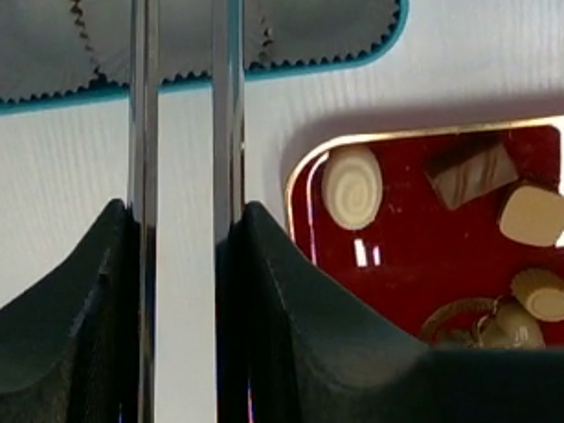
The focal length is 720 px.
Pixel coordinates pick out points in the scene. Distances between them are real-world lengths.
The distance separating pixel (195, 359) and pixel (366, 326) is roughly 0.299 metres.
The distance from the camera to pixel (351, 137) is 0.311 metres.
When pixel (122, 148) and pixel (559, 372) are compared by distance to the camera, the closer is pixel (559, 372).
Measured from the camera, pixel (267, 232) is 0.125 metres away.
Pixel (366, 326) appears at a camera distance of 0.088 metres.
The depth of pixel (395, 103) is 0.320 metres.
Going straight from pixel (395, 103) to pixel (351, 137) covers 0.027 metres.
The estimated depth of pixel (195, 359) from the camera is 0.375 metres.
